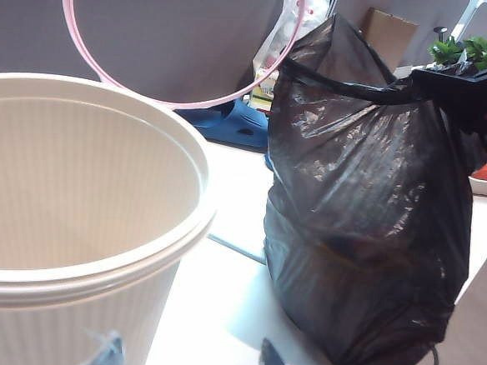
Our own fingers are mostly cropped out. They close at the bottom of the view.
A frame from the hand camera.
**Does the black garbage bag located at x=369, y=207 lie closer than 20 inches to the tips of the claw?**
yes

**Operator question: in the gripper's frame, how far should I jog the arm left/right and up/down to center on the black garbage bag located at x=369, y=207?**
right: 5.9 inches / down: 4.4 inches

